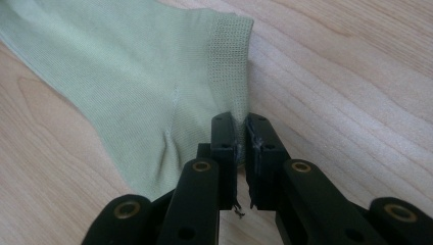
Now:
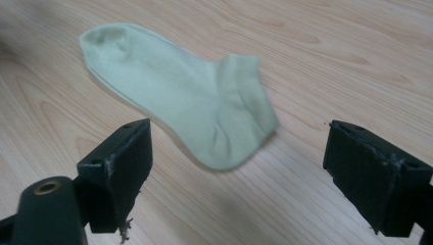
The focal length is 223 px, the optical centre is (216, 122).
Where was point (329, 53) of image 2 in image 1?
out of view
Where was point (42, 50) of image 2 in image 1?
out of view
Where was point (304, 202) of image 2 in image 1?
[316, 144]
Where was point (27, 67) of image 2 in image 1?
out of view
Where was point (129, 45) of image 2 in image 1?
out of view
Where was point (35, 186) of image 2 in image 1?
on the gripper
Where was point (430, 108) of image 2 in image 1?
out of view
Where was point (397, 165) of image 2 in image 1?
on the gripper
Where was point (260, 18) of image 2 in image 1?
out of view
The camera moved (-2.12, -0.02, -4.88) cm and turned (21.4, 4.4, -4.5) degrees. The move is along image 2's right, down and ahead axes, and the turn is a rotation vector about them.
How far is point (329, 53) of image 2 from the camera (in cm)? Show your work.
In image 1: out of view, so can't triangulate
Depth by eye: about 21.8 cm
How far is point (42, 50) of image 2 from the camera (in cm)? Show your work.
In image 1: out of view, so can't triangulate
Depth by eye: about 23.5 cm
